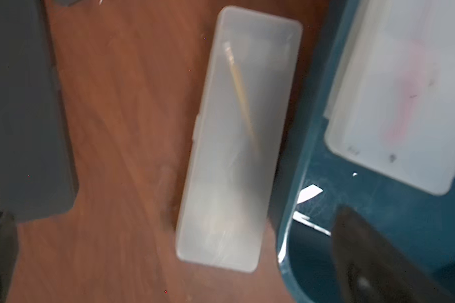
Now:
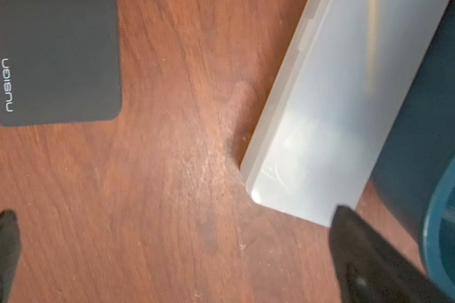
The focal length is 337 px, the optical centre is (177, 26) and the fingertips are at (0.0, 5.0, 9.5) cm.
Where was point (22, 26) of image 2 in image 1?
[0, 157]
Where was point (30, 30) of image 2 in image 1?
[6, 159]
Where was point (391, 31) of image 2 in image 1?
[258, 112]
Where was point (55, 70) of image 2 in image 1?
[24, 183]
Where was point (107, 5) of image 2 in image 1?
[57, 134]
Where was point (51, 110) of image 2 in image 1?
[26, 212]
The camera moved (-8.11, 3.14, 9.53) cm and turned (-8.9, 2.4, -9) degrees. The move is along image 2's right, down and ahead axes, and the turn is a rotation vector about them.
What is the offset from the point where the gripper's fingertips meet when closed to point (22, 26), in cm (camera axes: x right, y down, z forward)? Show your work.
Same point in image 1: (0, 157)
Lens distortion: small
Without the rotation = (0, 157) rotated by (8.9, -2.4, 9) degrees = (-25, 73)
Parallax in x = -25 − 22 = -47 px
Pixels from centre = -25 − 177 = -202 px
Depth = (focal length × move right − pixels from centre × move ahead) / parallax = (337 × (-8.11) − (-202) × 9.53) / (-47) = (-2733.07 − (-1925.06)) / (-47) = -808.01 / (-47) = 17.2 cm
Right of the camera = (x − centre x) × depth / focal length = (22 − 177) × 17.2 / 337 = -7.9 cm
Down from the camera = (y − centre y) × depth / focal length = (26 − 26) × 17.2 / 337 = 0.0 cm
From the fingertips = (right, down, depth) − fingertips = (-7.9, 0.0, 17.2) − (0.0, 5.0, 9.5) = (-7.9, -5.0, 7.7) cm
Would closing now pinch that exact spot? no
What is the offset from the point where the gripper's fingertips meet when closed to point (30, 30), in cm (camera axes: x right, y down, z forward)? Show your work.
Same point in image 1: (6, 159)
Lens distortion: small
Without the rotation = (6, 159) rotated by (8.9, -2.4, 9) degrees = (-19, 76)
Parallax in x = -19 − 30 = -49 px
Pixels from centre = -19 − 177 = -196 px
Depth = (focal length × move right − pixels from centre × move ahead) / parallax = (337 × (-8.11) − (-196) × 9.53) / (-49) = (-2733.07 − (-1867.88)) / (-49) = -865.19 / (-49) = 17.7 cm
Right of the camera = (x − centre x) × depth / focal length = (30 − 177) × 17.7 / 337 = -7.7 cm
Down from the camera = (y − centre y) × depth / focal length = (30 − 26) × 17.7 / 337 = 0.2 cm
From the fingertips = (right, down, depth) − fingertips = (-7.7, 0.2, 17.7) − (0.0, 5.0, 9.5) = (-7.7, -4.8, 8.2) cm
Would closing now pinch that exact spot? no
